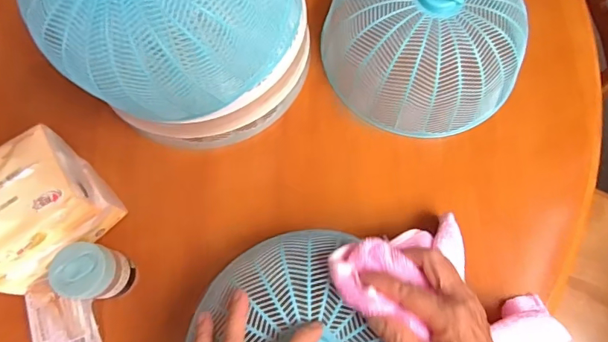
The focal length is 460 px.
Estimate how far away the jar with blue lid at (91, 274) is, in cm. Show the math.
Opposite edges: (46, 273), (136, 273)
Real span ≈ 8.6 cm
Apparent span = 136 − 46 = 90 px
Distance from the camera = focal length × real span / apparent span = 460 × 8.6 / 90 = 44.0 cm
